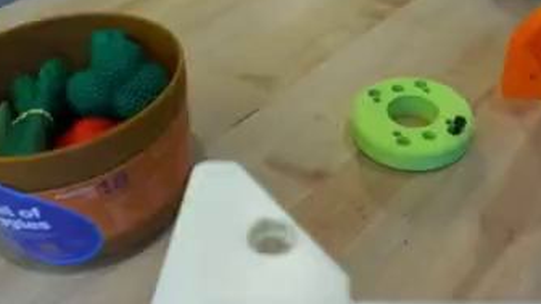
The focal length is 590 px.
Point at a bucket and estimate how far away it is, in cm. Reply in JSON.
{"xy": [79, 201], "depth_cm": 30.3}
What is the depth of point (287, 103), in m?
0.468
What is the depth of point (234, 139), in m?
0.435
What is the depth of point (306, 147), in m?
0.429
